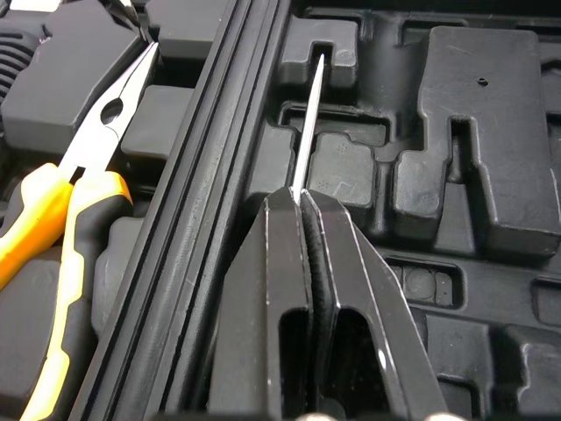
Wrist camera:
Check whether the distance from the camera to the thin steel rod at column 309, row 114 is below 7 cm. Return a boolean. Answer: False
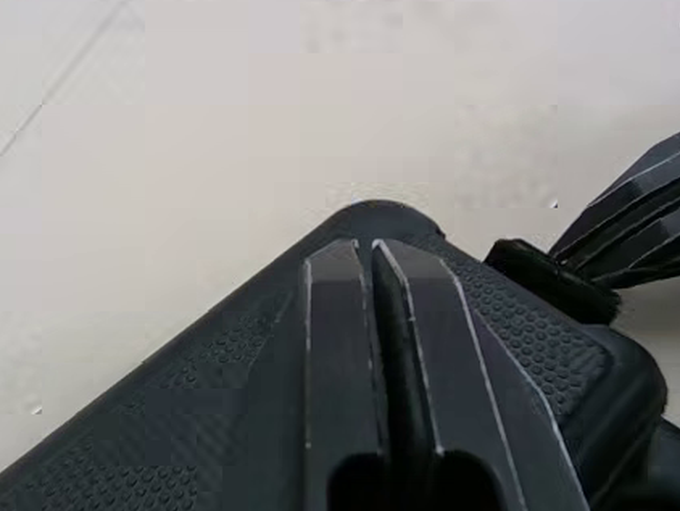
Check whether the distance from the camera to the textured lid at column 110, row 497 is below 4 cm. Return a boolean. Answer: False
